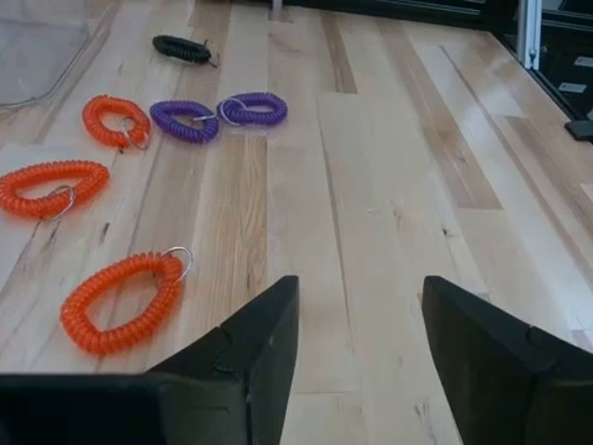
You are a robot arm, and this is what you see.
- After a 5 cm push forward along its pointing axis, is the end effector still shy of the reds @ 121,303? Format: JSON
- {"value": true}
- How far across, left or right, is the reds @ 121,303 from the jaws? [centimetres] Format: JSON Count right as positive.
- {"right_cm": -11.9}
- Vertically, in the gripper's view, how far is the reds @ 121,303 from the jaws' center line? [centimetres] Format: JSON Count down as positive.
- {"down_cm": 5.4}
